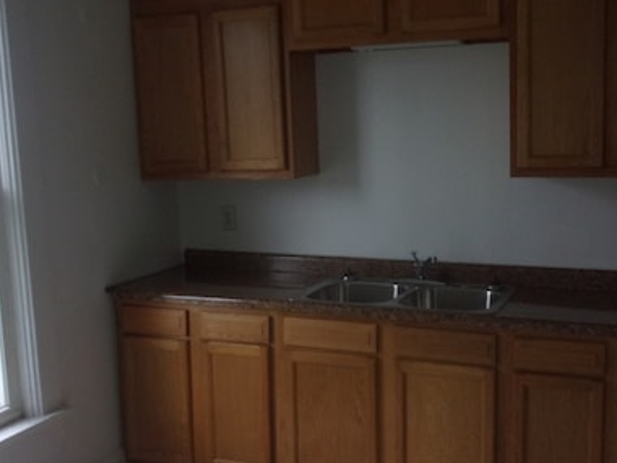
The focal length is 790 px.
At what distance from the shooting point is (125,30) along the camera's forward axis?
3.52m

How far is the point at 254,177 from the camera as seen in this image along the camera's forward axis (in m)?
3.40

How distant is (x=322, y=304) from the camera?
3.06 metres

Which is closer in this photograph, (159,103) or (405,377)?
(405,377)

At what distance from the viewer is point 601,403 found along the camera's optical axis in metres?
2.65

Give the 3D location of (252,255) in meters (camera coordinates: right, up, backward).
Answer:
(-0.27, -0.12, -3.80)

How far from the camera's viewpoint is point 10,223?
2977 millimetres

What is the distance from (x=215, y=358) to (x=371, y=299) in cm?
72

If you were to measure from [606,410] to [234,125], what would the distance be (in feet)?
6.08

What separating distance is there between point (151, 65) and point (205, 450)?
5.50ft

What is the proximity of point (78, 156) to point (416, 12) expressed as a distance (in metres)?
1.47

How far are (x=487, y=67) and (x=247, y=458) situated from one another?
1885 mm

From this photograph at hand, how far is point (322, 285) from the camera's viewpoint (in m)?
3.42

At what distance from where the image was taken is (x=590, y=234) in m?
3.16

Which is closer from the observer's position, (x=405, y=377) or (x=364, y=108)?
(x=405, y=377)

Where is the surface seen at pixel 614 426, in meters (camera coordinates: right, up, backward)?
(1.04, -0.66, -2.64)

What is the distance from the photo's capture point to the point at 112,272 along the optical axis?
349 centimetres

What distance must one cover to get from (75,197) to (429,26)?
1.56 meters

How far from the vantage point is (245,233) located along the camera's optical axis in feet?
12.5

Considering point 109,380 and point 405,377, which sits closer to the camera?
point 405,377

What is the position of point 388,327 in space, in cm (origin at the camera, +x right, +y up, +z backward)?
(30, -36, -295)
